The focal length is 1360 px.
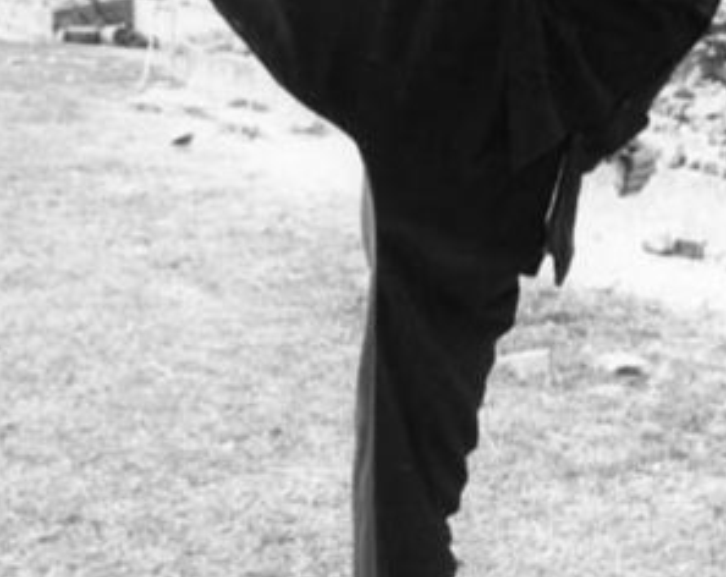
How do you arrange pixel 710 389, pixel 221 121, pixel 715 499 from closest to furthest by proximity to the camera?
pixel 715 499, pixel 710 389, pixel 221 121

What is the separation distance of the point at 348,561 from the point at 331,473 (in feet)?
1.06

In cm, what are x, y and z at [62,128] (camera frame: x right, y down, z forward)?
(-130, -71, 604)

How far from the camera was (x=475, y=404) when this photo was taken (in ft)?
4.72

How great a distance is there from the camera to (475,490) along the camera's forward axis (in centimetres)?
237

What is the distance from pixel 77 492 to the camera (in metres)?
2.37

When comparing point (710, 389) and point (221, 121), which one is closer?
point (710, 389)

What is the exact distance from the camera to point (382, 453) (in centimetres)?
140

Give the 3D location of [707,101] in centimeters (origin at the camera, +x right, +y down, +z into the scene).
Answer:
(134, -72, 514)

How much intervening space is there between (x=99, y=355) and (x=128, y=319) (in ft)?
0.92

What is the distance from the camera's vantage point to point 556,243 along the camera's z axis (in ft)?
4.59

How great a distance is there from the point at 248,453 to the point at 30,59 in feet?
22.0

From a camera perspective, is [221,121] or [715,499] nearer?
[715,499]

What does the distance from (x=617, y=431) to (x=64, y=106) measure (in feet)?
15.3

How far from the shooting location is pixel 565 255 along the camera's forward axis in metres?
1.42

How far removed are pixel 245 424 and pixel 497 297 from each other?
133 cm

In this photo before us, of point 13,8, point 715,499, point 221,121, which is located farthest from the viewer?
point 13,8

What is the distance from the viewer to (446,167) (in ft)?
4.29

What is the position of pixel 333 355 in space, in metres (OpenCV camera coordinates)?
(-0.06, 0.15, 3.09)

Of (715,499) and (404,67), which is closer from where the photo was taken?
(404,67)

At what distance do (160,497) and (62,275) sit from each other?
1.50 metres

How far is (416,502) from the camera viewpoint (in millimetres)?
1420

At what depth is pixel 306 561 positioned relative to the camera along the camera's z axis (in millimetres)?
2109
